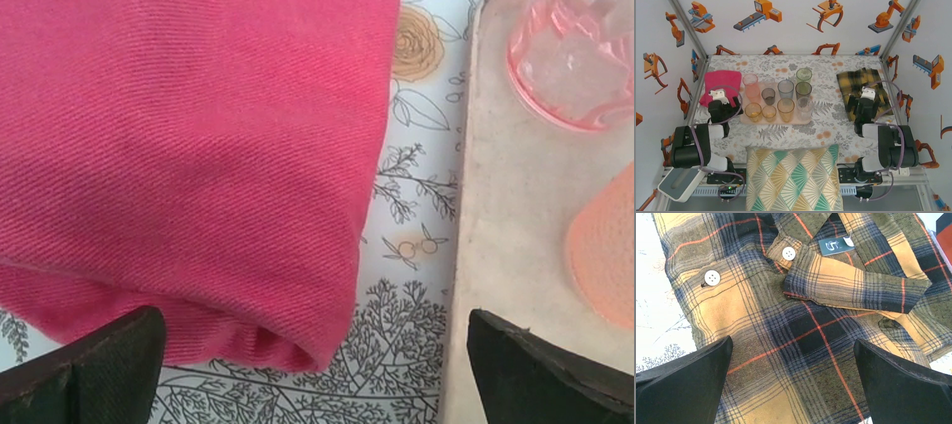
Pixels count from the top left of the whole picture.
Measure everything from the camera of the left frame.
the tray at x=520, y=242 distance from viewpoint:
19 centimetres.
distance, fingertips to the cloth at x=164, y=116:
7 centimetres.
the tray at x=520, y=242 horizontal side vs hand:
Right.
